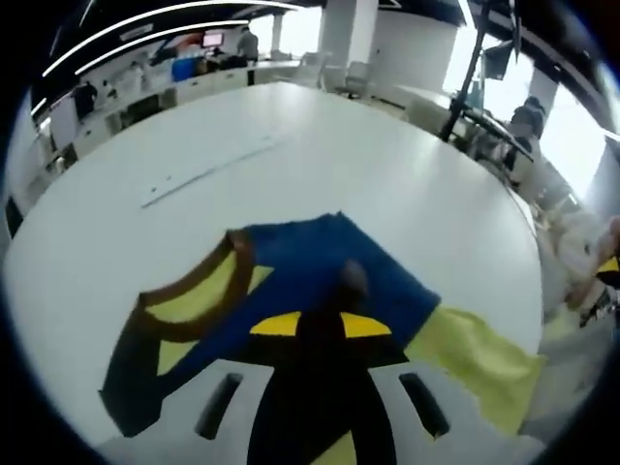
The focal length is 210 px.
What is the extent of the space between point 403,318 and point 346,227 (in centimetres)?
11.5

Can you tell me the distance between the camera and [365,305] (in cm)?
16.5

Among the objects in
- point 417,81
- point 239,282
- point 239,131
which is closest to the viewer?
point 239,282

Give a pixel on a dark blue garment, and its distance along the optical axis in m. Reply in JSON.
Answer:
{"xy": [310, 266], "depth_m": 0.188}

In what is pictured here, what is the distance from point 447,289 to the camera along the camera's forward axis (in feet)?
0.61

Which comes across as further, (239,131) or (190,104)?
(190,104)

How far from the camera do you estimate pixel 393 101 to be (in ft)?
12.55

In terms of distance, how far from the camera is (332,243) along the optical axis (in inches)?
8.26

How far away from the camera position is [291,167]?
11.92 inches

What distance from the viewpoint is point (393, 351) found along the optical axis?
68 millimetres

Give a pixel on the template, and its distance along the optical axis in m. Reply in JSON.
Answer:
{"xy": [182, 185], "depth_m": 0.252}

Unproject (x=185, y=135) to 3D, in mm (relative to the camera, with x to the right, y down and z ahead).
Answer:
(-310, -216, 370)

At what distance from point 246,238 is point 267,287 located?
5.5 cm

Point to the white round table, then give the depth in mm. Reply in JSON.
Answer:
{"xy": [368, 165], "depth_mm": 333}

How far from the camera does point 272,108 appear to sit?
50.4 cm

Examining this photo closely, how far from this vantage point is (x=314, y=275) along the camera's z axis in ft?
0.60

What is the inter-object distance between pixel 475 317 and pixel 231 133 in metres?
0.51

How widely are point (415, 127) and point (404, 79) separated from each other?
429.5 cm

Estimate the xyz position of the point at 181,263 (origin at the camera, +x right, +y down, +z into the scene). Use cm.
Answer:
(-13.9, 3.6, 17.3)

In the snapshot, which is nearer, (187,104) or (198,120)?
(198,120)
